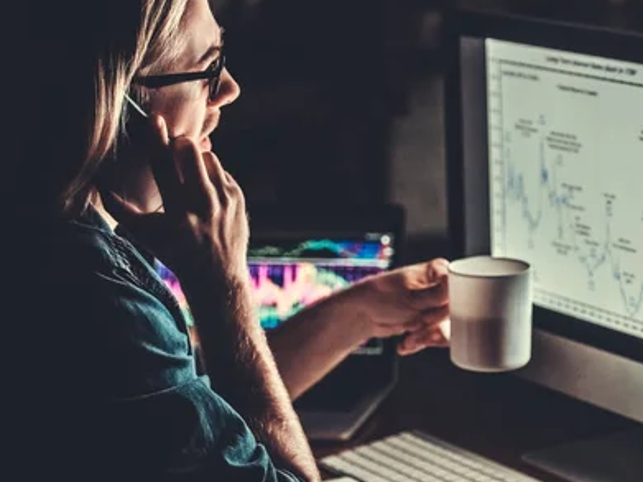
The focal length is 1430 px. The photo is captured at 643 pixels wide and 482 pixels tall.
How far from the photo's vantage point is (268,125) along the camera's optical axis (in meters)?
2.78

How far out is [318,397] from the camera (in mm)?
1858

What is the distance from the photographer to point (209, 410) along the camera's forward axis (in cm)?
123

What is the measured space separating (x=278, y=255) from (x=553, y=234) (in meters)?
0.40

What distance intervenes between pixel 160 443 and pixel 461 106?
2.39 ft

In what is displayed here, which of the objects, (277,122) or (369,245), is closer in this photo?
(369,245)

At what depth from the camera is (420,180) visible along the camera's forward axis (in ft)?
11.4

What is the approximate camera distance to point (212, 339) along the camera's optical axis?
1.35 meters

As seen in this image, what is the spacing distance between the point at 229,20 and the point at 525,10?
47.7 inches

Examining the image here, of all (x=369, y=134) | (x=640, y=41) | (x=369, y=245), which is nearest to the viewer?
(x=640, y=41)

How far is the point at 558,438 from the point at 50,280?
2.50 feet

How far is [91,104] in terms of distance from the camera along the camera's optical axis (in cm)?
124

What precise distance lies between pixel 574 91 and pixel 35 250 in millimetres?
659

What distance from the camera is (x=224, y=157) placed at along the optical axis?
8.85ft

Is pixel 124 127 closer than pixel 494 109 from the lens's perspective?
Yes

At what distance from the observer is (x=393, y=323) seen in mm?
1738

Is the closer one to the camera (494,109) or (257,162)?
(494,109)

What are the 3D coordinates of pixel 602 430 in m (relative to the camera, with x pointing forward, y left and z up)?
(1.76, -0.35, -0.24)

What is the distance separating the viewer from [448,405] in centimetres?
186

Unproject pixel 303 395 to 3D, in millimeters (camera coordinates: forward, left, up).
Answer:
(1856, 24, -201)

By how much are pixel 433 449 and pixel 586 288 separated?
26 centimetres

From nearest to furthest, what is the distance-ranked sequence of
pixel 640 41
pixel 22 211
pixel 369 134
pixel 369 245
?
1. pixel 22 211
2. pixel 640 41
3. pixel 369 245
4. pixel 369 134

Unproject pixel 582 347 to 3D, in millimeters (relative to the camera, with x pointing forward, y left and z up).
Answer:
(1648, -304, -124)
